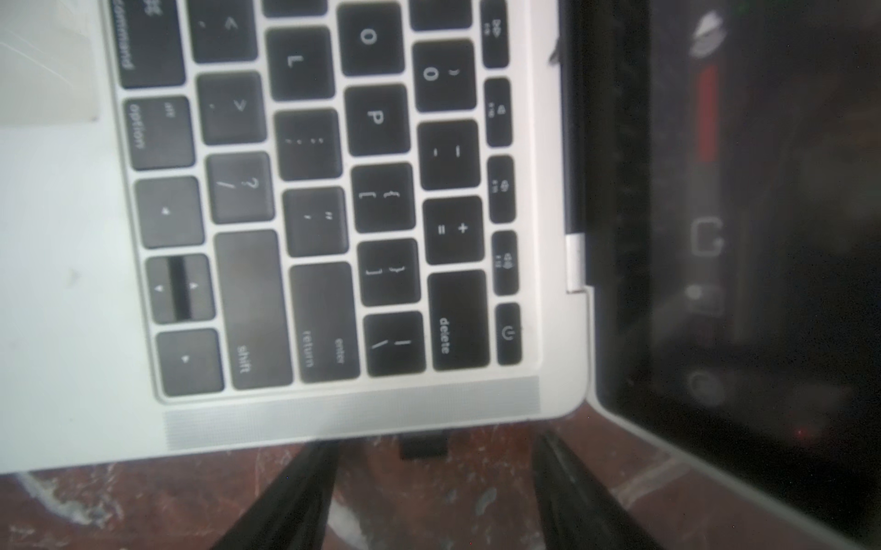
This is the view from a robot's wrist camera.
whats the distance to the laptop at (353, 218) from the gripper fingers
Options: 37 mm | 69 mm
69 mm
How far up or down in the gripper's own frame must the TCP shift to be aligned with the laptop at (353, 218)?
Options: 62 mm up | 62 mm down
62 mm up
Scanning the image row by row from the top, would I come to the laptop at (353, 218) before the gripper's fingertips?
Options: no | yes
yes
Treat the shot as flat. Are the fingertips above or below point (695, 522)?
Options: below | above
above
